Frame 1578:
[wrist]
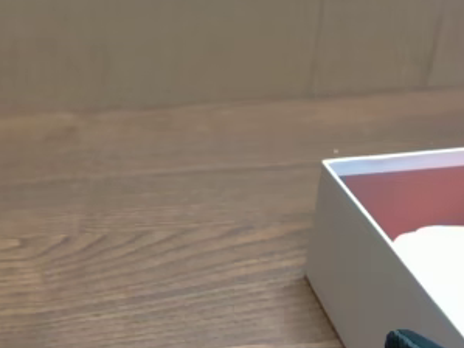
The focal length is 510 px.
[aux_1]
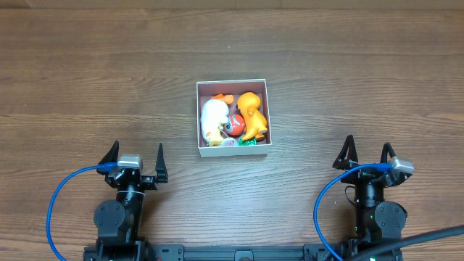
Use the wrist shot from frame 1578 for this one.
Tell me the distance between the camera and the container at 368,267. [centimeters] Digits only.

28.0

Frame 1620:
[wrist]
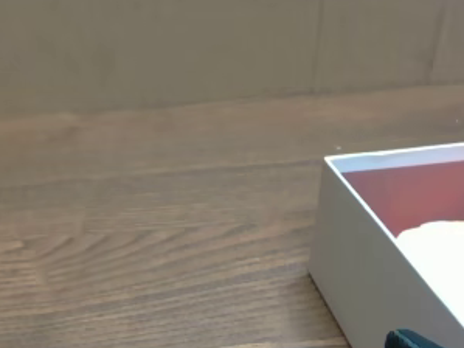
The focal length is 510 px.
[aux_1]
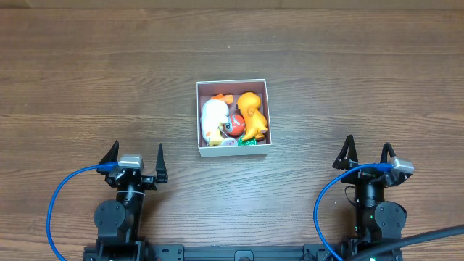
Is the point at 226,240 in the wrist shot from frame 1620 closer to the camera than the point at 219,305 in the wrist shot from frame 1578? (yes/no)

No.

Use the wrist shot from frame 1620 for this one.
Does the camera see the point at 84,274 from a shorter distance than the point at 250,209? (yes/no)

Yes.

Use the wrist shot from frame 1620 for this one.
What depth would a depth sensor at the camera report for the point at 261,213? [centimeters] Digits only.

42.9

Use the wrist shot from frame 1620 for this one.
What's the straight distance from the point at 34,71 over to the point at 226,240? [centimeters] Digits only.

32.3

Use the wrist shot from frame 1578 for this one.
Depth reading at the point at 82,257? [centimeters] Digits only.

36.8

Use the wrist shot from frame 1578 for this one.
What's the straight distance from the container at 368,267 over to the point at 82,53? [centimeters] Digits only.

41.4

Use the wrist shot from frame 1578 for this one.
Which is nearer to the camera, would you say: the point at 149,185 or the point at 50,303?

point at 50,303

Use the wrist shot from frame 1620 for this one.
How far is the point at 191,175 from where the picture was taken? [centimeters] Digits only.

47.9

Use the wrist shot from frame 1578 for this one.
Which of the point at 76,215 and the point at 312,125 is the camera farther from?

point at 312,125

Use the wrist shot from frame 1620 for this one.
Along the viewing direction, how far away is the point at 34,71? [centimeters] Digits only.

55.6

